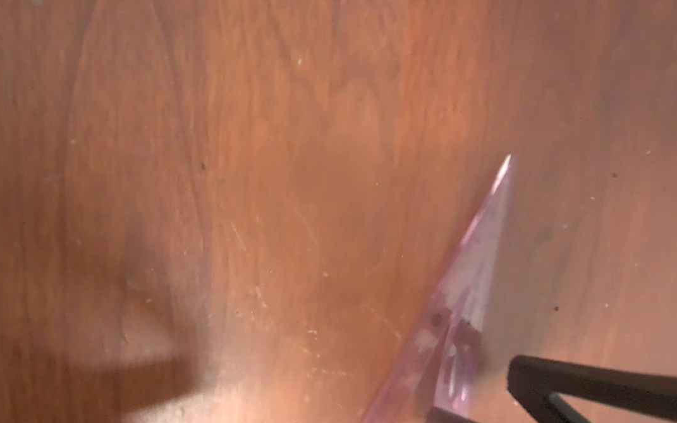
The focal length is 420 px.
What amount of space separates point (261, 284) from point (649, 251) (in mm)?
203

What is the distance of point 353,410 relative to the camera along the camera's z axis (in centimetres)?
14.2

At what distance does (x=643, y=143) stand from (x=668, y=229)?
2.06 inches

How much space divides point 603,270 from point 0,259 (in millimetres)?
233

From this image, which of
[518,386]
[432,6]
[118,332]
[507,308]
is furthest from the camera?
[507,308]

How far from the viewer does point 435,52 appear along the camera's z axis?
0.464 ft

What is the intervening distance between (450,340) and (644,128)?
122mm

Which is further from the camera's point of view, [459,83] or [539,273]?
[539,273]

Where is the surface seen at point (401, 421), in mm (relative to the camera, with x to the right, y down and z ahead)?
(21, 71, 157)

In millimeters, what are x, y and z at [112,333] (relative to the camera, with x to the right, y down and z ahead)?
(-55, 28, 92)

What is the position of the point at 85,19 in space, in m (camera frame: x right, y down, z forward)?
(-0.053, -0.038, 0.083)

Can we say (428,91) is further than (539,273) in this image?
No

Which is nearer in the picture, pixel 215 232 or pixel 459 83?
pixel 215 232

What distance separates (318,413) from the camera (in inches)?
5.26

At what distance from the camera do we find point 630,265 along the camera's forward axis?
0.757 ft

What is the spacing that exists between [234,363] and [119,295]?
0.038m

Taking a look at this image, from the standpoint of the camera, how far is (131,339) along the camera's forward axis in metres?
0.095

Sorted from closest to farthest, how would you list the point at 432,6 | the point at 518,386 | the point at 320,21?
the point at 320,21 → the point at 432,6 → the point at 518,386

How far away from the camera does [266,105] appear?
110 millimetres

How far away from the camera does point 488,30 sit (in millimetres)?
153

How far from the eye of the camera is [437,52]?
0.467 ft

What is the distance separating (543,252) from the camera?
18.9 cm

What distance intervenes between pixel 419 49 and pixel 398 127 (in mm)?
22
